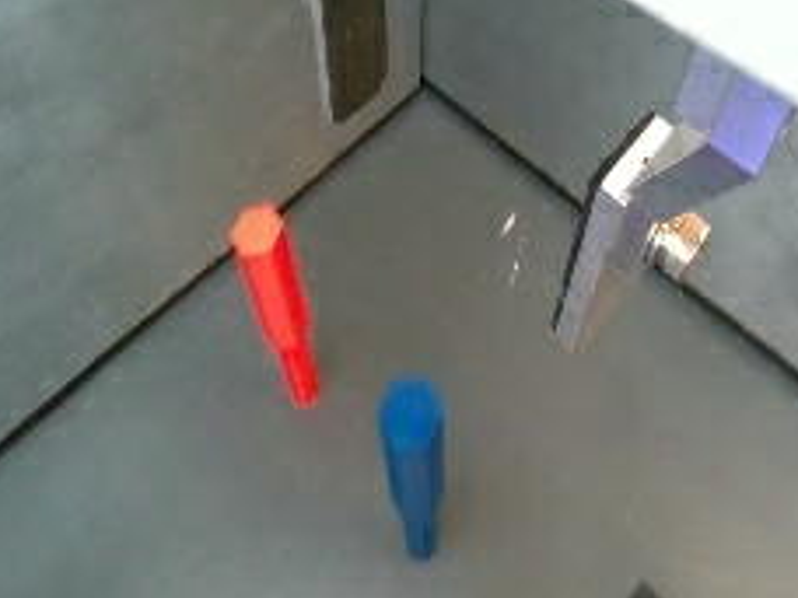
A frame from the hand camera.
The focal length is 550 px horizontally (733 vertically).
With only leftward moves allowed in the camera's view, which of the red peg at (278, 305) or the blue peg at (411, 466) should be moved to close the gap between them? The blue peg.
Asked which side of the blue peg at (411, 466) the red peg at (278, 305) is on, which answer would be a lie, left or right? Right.
